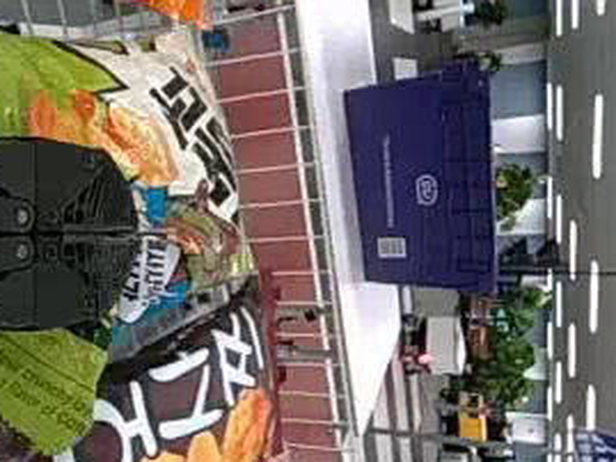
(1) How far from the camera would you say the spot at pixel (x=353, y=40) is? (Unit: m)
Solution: 1.241 meters
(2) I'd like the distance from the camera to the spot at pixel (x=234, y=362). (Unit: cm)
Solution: 30.5 centimeters
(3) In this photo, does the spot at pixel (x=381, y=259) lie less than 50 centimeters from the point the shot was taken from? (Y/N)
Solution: N
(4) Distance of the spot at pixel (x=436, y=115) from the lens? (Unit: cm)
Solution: 109.9 centimeters
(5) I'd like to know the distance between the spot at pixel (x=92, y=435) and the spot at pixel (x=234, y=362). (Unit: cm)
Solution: 10.4 centimeters
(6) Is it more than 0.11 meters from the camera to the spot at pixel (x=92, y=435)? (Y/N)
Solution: Y
